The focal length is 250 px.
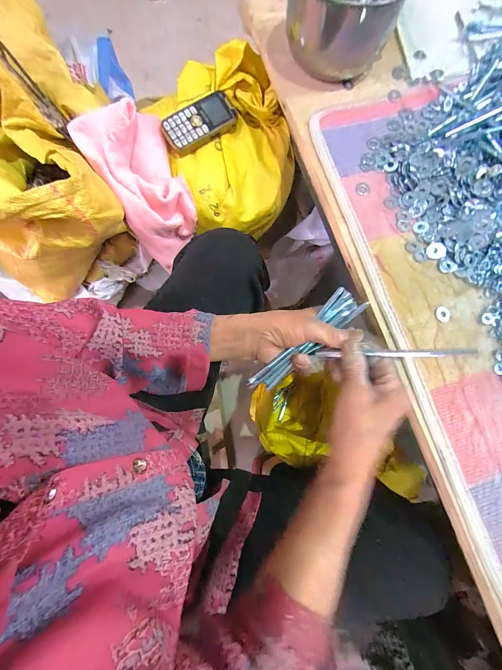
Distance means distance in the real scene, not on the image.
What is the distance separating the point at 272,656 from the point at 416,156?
22.01 inches

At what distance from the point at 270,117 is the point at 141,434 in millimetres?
560

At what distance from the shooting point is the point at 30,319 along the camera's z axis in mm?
233

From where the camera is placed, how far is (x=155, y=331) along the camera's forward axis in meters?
0.304

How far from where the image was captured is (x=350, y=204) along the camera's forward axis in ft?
1.117

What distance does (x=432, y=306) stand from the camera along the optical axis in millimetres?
317

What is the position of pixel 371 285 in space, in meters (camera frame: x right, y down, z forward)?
(0.156, -0.064, 0.322)

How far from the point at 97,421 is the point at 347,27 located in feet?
1.959

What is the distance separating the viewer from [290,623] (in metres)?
0.195

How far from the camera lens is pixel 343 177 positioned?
0.348m

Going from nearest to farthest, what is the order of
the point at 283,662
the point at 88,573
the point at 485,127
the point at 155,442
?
1. the point at 88,573
2. the point at 283,662
3. the point at 155,442
4. the point at 485,127

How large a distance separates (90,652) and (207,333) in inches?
9.27

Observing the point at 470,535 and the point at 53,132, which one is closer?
the point at 470,535

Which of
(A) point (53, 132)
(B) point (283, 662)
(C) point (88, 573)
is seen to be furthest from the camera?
(A) point (53, 132)

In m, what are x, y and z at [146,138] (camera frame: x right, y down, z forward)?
(-0.170, -0.321, 0.406)

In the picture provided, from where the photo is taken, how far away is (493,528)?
0.880ft

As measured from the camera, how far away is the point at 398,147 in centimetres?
35.1

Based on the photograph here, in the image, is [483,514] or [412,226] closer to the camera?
[483,514]

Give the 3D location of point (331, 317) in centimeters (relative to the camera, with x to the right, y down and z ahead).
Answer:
(9.5, -2.1, 29.4)

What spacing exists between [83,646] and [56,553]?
0.153 feet

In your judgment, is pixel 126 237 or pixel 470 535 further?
pixel 126 237

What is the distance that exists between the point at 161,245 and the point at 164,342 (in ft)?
0.799

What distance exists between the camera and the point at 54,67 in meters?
0.407
